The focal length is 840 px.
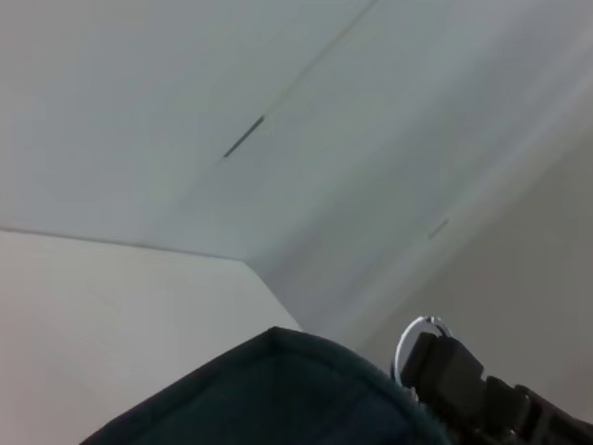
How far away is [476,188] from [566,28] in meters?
0.382

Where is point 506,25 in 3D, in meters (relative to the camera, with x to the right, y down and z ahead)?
(0.207, -0.195, 0.827)

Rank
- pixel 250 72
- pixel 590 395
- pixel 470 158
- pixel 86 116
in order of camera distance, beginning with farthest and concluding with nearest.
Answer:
pixel 590 395 > pixel 470 158 > pixel 250 72 > pixel 86 116

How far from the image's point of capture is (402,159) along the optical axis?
940 millimetres

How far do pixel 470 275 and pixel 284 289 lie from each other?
2.365ft

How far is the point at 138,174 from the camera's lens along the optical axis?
22.52 inches

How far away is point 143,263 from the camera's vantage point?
0.650 meters

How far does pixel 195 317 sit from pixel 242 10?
10.26 inches

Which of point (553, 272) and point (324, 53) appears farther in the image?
point (553, 272)

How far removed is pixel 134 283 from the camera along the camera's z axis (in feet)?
2.013

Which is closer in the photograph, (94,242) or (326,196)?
(94,242)

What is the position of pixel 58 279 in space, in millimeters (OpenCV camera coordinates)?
(-149, 36, 532)

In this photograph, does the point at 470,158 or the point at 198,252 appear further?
the point at 470,158

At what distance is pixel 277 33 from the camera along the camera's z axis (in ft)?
1.789

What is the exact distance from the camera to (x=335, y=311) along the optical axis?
131.3cm

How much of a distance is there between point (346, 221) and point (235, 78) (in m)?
0.449

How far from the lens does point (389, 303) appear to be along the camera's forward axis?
1574 mm

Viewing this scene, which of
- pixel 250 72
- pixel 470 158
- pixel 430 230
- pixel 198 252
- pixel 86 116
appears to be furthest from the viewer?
pixel 430 230

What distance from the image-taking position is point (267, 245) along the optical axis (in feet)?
2.829

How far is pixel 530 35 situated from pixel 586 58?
0.929ft

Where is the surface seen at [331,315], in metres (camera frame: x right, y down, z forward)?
(0.054, 0.145, 1.317)

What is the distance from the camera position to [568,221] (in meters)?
1.621

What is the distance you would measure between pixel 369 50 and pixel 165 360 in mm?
286
